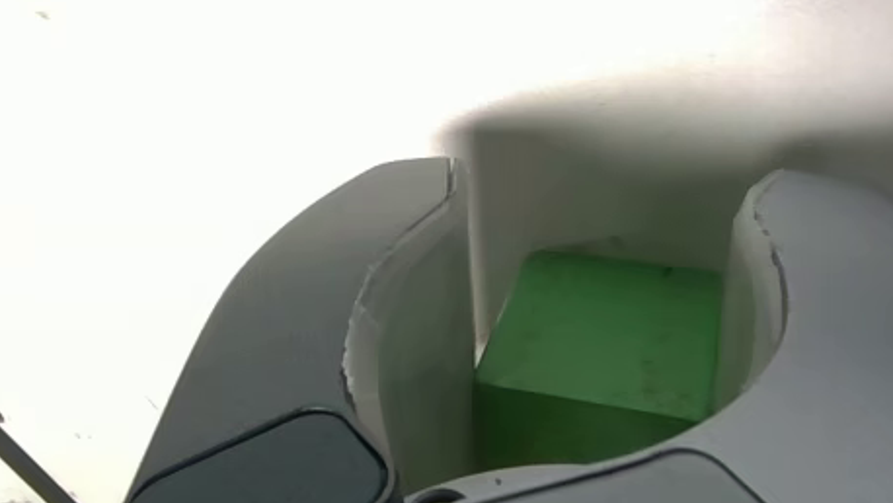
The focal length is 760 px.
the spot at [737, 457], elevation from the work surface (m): 0.083
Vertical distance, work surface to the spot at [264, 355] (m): 0.078
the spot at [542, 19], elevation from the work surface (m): 0.000
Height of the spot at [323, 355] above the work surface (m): 0.077
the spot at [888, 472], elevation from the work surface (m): 0.082
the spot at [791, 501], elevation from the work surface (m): 0.086
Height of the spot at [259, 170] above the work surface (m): 0.000
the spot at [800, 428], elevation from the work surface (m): 0.079
